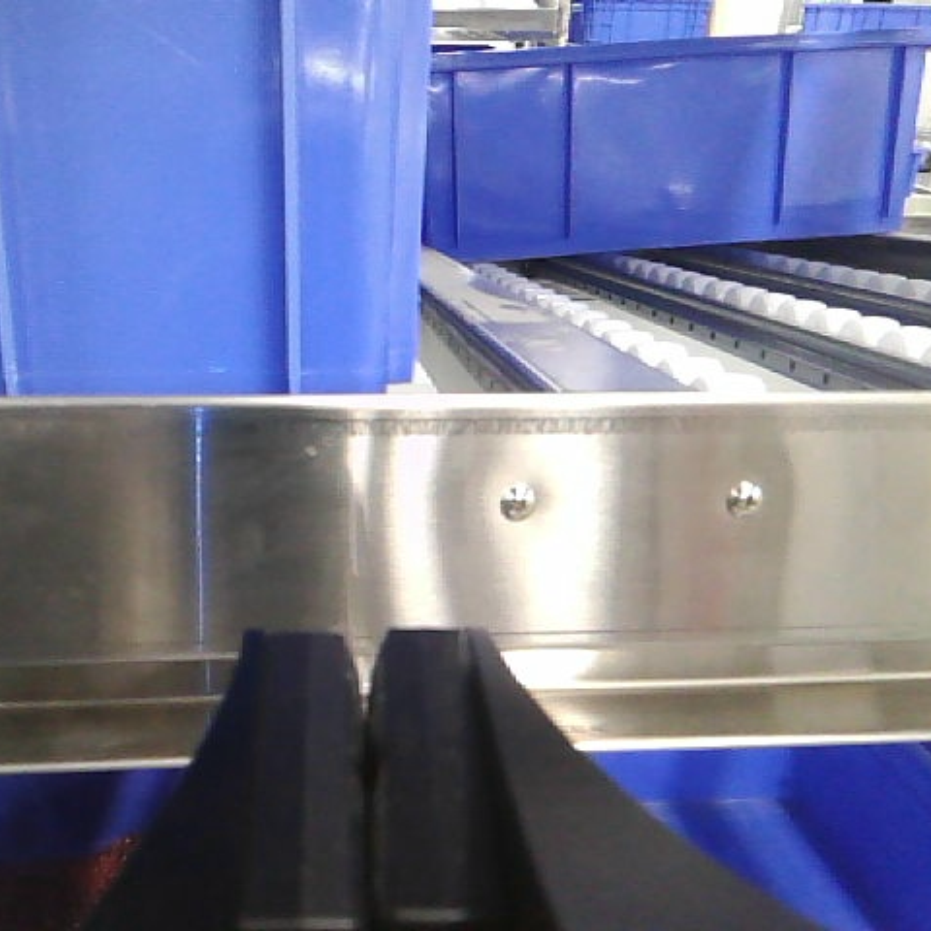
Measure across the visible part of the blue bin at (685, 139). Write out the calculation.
True span ≈ 16.8 cm
Endpoints: (680, 40), (691, 244)
Span in pixels = √((691 - 680)² + (244 - 40)²) = 204 px
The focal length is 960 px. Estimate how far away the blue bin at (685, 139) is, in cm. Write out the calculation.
Depth = focal length · true span / span in pixels = 960 · 16.8 / 204 = 79.1 cm
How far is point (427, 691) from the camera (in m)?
0.097
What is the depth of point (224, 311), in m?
0.254
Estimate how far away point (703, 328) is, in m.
0.674
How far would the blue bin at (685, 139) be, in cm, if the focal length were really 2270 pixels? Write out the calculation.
Depth = focal length · true span / span in pixels = 2270 · 16.8 / 204 = 186.9 cm
